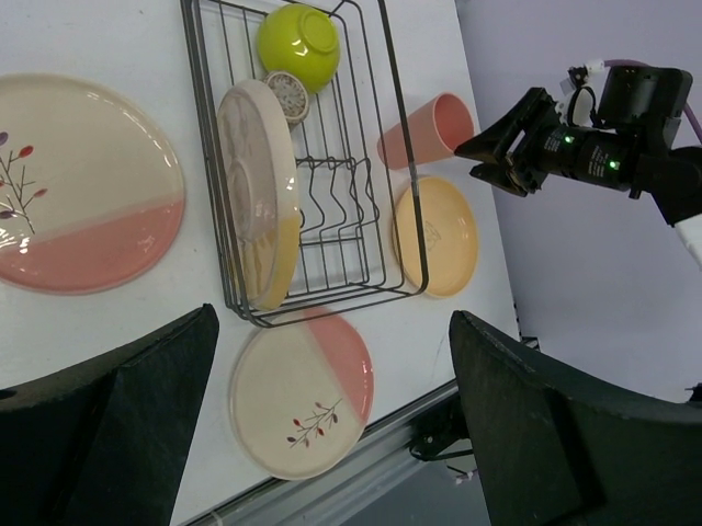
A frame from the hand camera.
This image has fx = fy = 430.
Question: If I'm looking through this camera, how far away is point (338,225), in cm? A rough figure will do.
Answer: Estimated at 61 centimetres.

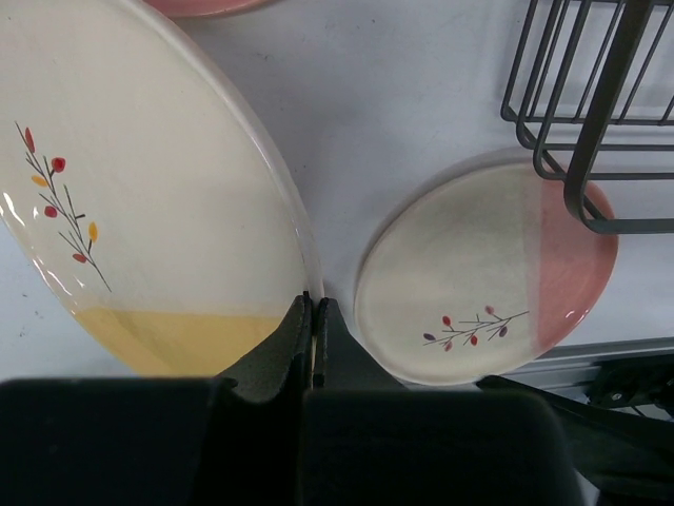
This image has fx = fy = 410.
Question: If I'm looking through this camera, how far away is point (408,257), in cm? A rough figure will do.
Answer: Estimated at 30 centimetres.

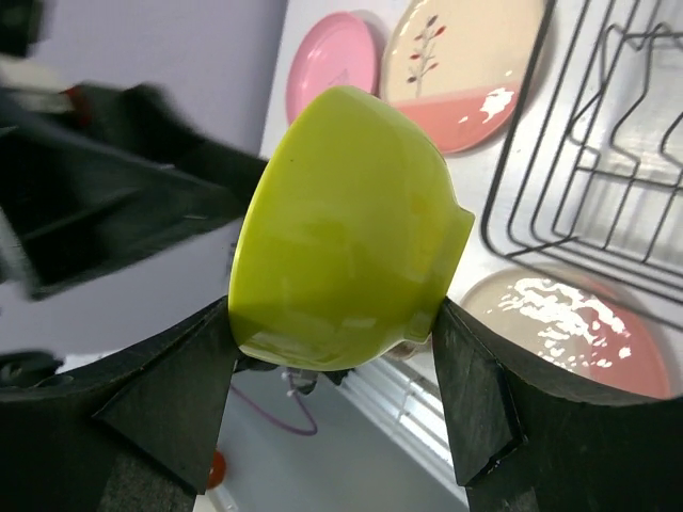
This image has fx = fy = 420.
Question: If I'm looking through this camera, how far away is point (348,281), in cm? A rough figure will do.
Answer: Estimated at 12 centimetres.

